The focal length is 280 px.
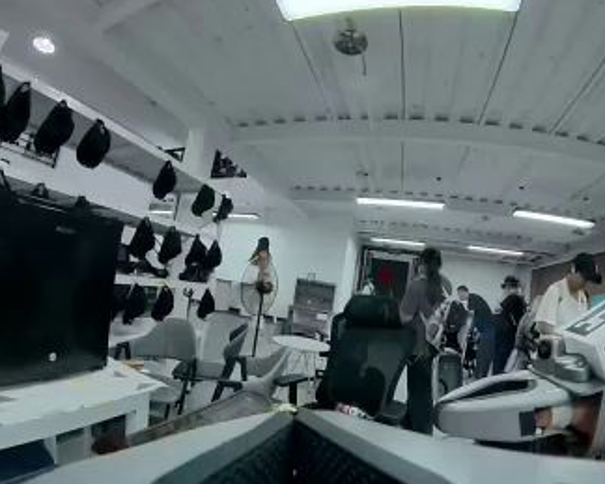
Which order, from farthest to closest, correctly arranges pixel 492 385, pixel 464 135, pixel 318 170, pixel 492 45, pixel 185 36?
pixel 318 170 → pixel 464 135 → pixel 185 36 → pixel 492 45 → pixel 492 385

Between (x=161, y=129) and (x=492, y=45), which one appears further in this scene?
(x=161, y=129)

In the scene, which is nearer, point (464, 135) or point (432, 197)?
point (464, 135)

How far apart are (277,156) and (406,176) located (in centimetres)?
196.0

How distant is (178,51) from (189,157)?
1084 mm

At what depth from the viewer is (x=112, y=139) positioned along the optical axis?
1515 mm

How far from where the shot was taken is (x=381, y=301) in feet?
5.22

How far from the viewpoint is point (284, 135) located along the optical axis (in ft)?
10.35

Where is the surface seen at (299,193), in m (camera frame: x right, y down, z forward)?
(-0.051, -0.916, 5.264)

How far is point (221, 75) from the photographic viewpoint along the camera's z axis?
2.46 metres

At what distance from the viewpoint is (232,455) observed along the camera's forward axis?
6.5 cm

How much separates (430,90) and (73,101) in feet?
8.70

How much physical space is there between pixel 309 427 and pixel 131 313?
6.027ft

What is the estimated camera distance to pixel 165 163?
178.9cm

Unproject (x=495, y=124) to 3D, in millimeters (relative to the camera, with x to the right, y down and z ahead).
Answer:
(1945, -1227, 2474)

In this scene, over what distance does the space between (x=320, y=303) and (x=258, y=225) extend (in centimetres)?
225.5

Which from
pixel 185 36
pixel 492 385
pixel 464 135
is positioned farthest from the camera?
pixel 464 135

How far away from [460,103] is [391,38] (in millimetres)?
993

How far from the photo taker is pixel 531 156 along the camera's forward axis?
2.77 metres

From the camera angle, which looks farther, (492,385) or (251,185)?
(251,185)

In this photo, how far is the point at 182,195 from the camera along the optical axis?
8.948 feet

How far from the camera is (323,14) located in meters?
1.31

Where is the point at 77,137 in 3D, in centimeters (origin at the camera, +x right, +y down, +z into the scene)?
(-135.3, -67.2, 139.9)
